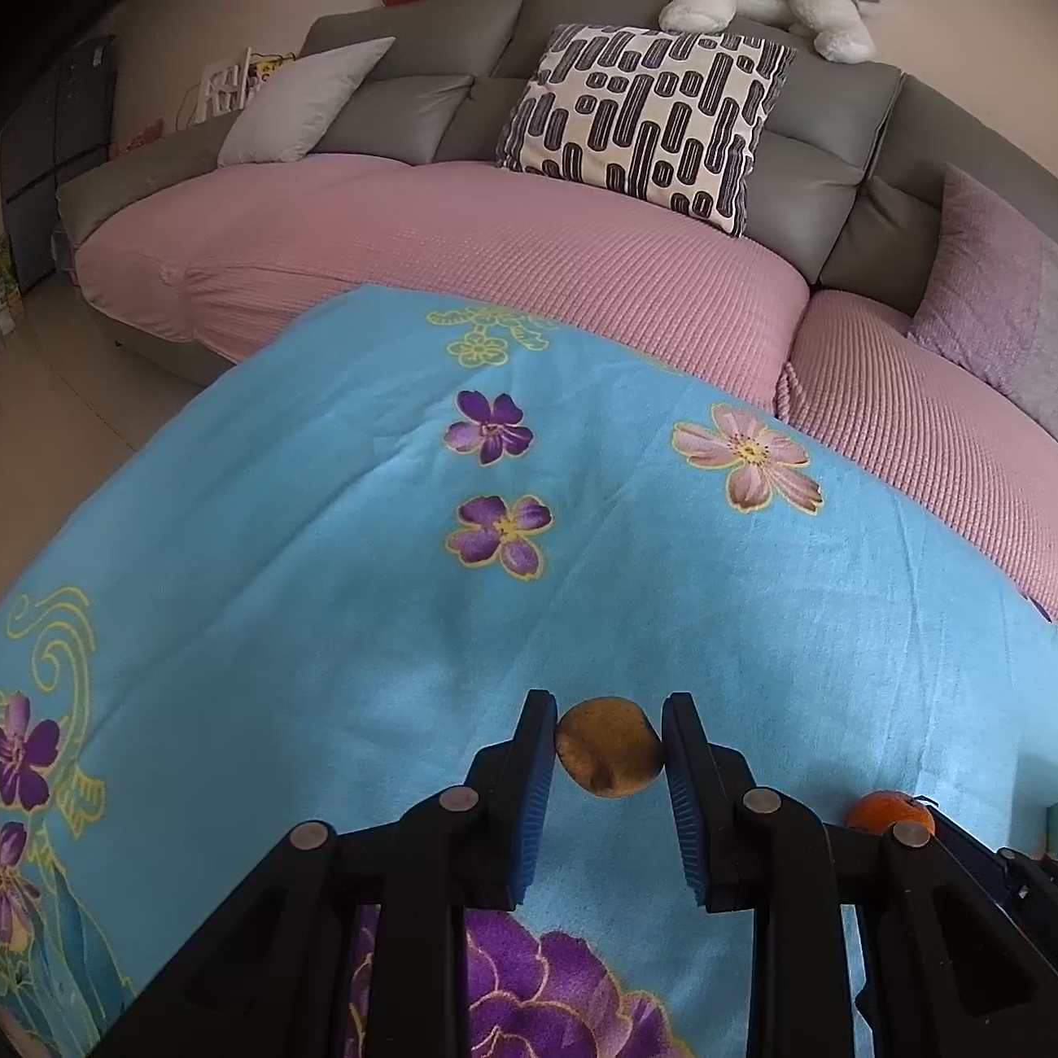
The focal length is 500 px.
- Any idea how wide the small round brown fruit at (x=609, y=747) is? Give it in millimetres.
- 23 millimetres.
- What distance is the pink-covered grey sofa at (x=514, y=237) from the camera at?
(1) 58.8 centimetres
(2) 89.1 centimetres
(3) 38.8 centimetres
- 3
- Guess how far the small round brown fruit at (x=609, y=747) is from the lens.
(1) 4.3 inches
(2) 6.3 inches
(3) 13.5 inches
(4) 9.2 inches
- 1
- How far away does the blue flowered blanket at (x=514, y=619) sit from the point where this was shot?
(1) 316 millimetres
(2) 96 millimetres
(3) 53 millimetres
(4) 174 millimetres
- 4
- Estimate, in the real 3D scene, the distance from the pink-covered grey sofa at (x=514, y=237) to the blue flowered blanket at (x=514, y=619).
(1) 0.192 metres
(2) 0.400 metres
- 2
